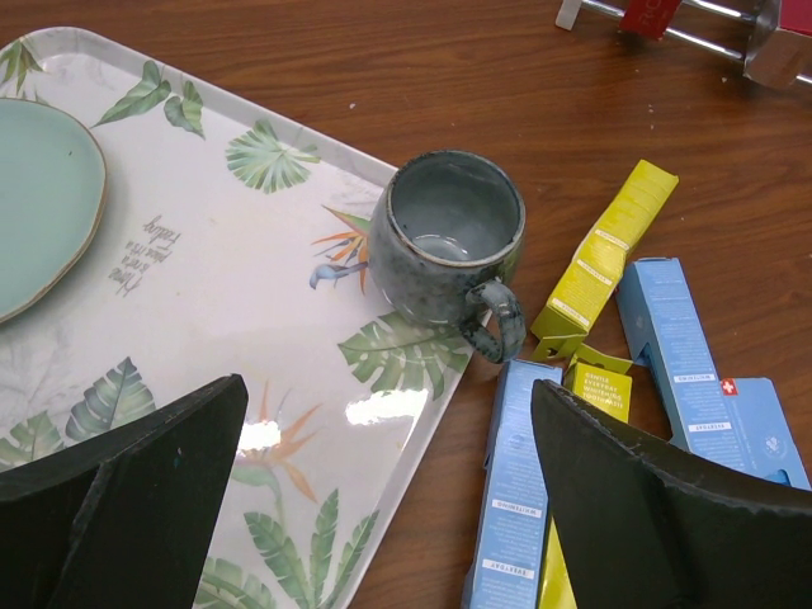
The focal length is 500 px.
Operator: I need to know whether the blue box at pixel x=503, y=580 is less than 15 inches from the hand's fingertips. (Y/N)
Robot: Y.
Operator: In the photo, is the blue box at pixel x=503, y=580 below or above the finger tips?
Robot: Below.
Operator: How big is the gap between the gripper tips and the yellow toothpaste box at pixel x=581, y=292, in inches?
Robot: 8.2 inches.
